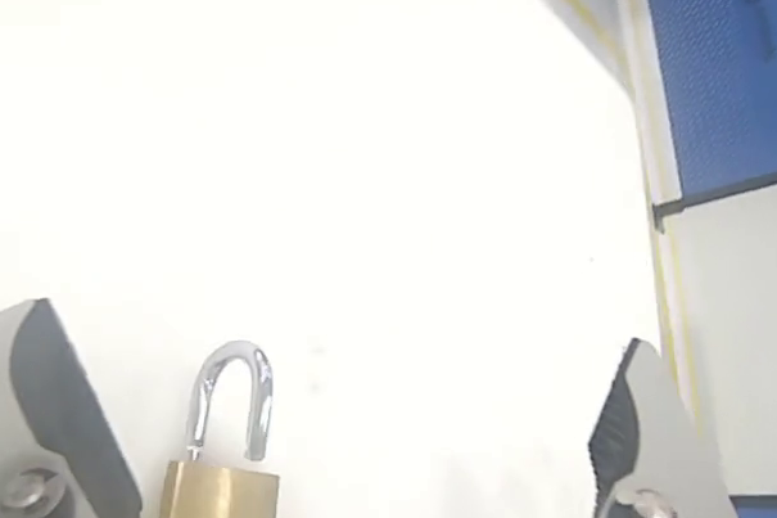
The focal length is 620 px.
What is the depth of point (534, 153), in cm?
48.3
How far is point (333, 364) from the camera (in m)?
0.281
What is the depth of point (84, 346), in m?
0.195
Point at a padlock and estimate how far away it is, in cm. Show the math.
Location: (215, 510)
Opposite edges: (164, 479), (277, 490)
Apparent size = √((277 − 164)² + (490 − 479)²) = 114 px
Actual size ≈ 4.0 cm
Distance = focal length × actual size / apparent size = 620 × 4.0 / 114 = 21.8 cm
